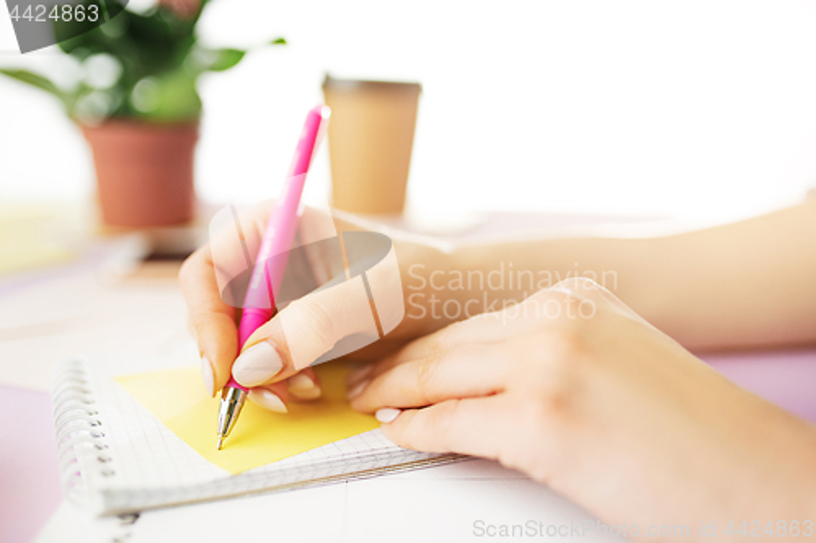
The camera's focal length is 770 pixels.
[request] Estimate the camera's range to the yellow sticky note at (253, 421). Answer in a sentence.
[reply] The depth of the yellow sticky note at (253, 421) is 31.1 cm.
[request] Estimate the camera's range to the paper coffee cup at (371, 142). Answer in a sentence.
[reply] The depth of the paper coffee cup at (371, 142) is 59.8 cm.
[request] Estimate the camera's range to the notepad at (170, 460). Tell me briefly.
[reply] The depth of the notepad at (170, 460) is 27.7 cm.
[request] Estimate the camera's range to the pink pen at (271, 260). Tell me briefly.
[reply] The depth of the pink pen at (271, 260) is 34.4 cm.
[request] Estimate the camera's range to the point at (500, 18). Tell me briefly.
[reply] The depth of the point at (500, 18) is 84.5 cm.
[request] Estimate the camera's range to the point at (746, 406). Tell me briefly.
[reply] The depth of the point at (746, 406) is 26.7 cm.
[request] How far away from the viewer does the point at (123, 80) sit? Tell me briefly.
[reply] The scene depth at the point at (123, 80) is 54.0 cm.
